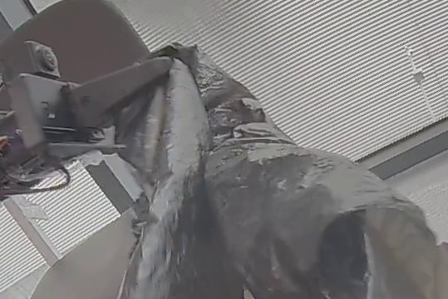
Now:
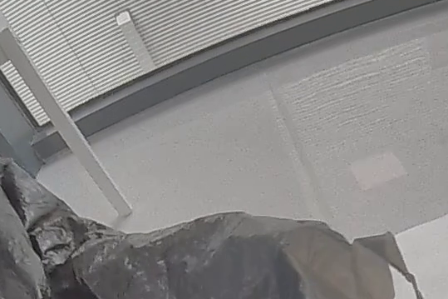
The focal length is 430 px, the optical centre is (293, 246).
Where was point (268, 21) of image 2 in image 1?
[386, 141]
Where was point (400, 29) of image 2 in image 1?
out of view
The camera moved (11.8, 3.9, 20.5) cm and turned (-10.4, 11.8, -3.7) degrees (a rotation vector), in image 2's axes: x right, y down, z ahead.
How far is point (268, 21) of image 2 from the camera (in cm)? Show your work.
In image 1: (386, 141)
Lens distortion: too large to triangulate
Estimated depth ≈ 103.5 cm
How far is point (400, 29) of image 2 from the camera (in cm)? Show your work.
In image 1: out of view, so can't triangulate
Estimated depth ≈ 95.6 cm
